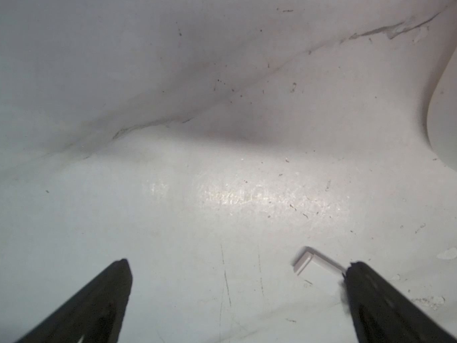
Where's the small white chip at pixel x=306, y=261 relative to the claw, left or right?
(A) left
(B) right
B
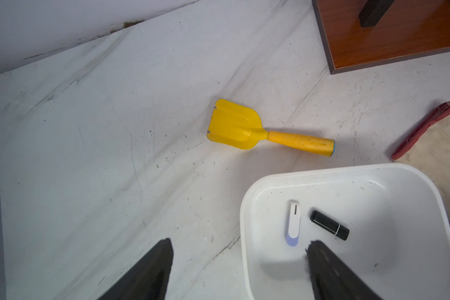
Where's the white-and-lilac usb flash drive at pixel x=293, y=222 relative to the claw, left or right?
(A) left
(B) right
B
